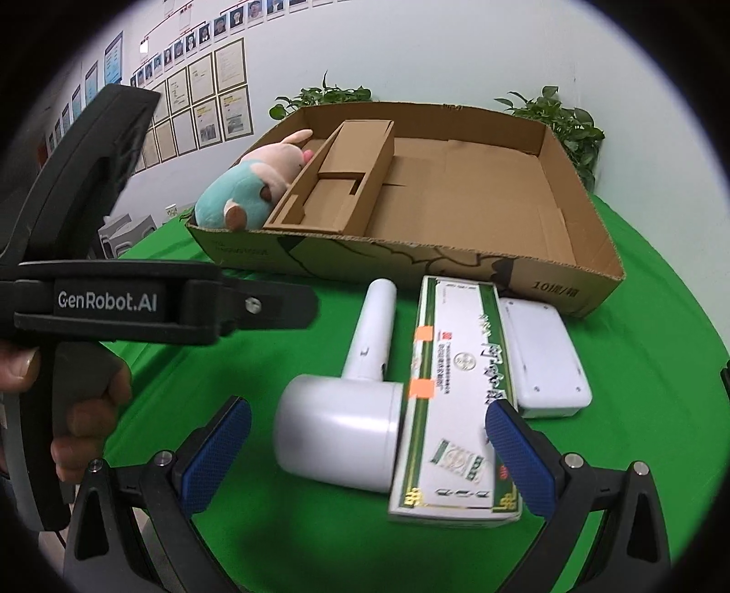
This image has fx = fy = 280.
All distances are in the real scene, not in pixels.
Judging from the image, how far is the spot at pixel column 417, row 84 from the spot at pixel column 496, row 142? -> 88.3 cm
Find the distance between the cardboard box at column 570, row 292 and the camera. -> 19.7 cm
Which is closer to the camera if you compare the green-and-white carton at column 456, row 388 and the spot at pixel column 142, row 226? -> the green-and-white carton at column 456, row 388
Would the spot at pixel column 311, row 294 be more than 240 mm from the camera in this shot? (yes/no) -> no
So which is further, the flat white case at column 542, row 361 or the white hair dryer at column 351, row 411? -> the flat white case
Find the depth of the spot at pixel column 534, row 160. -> 36.9 cm
